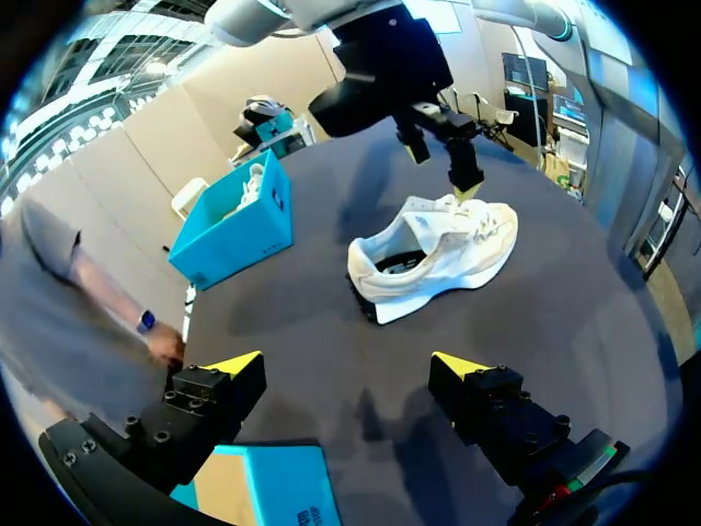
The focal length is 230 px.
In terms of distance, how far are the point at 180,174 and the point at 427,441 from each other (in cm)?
278.5

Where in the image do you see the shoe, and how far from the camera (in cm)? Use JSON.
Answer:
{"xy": [437, 258], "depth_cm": 25.7}

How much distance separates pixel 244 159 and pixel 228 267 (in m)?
1.667

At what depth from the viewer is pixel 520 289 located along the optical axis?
0.274 metres

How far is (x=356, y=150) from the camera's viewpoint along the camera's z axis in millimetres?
732

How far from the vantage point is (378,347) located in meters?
0.308

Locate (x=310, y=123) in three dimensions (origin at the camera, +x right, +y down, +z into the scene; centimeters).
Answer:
(-38.0, -146.8, 198.9)

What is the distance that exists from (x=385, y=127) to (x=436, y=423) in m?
0.964

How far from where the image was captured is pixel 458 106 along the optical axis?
164.6 centimetres

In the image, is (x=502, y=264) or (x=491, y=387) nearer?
(x=491, y=387)

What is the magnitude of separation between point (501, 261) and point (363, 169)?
47.1cm

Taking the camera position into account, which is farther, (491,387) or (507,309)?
(507,309)

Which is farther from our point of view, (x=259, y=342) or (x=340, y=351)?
(x=259, y=342)

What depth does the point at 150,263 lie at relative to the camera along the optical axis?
142.1 cm

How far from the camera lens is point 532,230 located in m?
0.319

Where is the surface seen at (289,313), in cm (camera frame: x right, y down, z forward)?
(-10.4, 8.0, 39.8)

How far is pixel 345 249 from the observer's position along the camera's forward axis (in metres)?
0.448

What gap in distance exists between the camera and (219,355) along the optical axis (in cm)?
39.1
